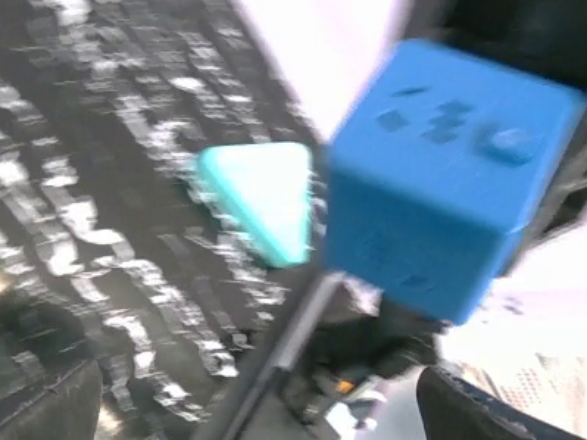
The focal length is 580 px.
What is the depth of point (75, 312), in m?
0.433
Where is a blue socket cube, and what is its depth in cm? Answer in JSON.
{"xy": [449, 178], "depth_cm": 15.6}
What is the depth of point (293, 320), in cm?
63.4
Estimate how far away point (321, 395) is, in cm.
61.9
